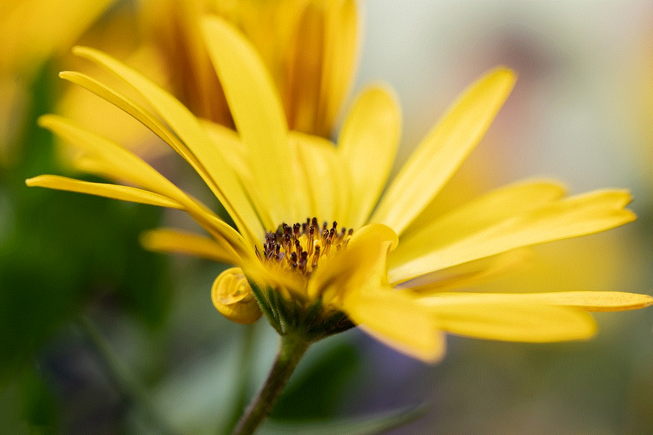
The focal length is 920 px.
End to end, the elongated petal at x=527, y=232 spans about 3 cm.
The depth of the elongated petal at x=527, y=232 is 10 cm.
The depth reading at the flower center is 11 cm.
